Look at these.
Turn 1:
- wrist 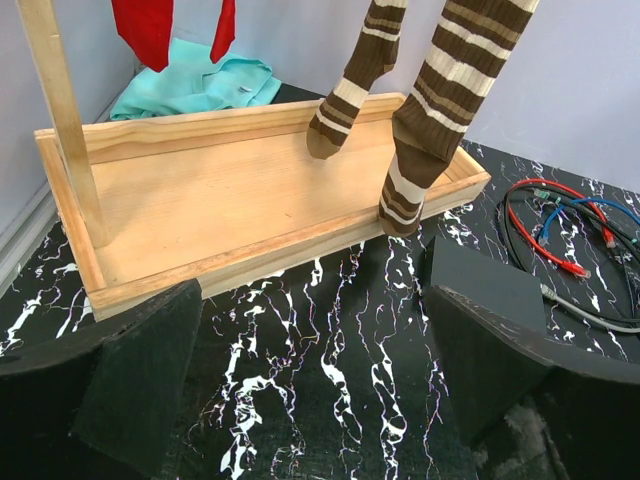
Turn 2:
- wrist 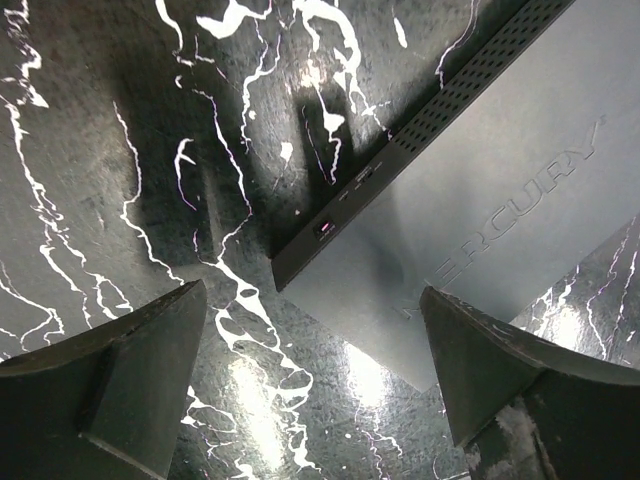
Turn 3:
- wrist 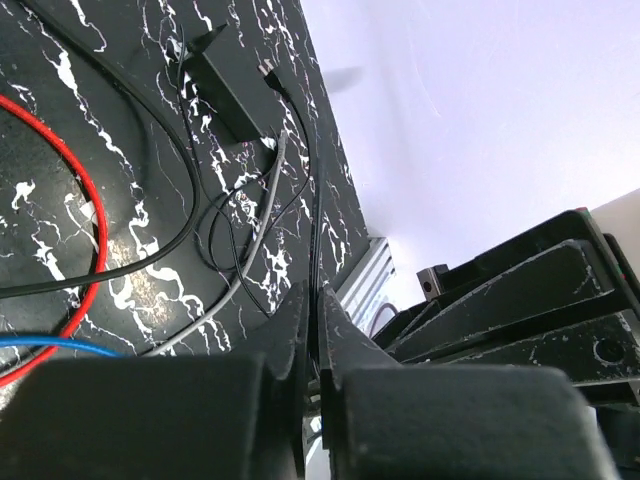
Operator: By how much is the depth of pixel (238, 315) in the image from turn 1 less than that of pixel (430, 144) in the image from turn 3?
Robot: 9.3 inches.
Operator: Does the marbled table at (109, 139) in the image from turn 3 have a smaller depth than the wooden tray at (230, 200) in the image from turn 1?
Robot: Yes.
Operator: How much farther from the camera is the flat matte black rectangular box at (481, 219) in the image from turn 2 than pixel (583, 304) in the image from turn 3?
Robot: 0.9 inches.
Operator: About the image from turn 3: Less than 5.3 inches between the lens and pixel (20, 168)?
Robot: No.
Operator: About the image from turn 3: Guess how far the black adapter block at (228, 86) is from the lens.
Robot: Roughly 15.5 inches.
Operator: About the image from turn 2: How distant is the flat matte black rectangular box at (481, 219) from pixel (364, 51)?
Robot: Roughly 3.1 inches.
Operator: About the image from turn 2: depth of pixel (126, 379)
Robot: Roughly 3.4 inches.
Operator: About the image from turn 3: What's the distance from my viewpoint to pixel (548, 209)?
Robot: Roughly 24.1 inches.
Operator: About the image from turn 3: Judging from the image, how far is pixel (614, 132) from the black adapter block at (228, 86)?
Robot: Roughly 19.9 inches.
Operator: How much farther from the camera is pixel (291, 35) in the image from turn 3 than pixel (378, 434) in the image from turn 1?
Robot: 7.0 inches.
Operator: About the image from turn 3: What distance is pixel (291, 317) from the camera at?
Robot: Roughly 4.1 inches.
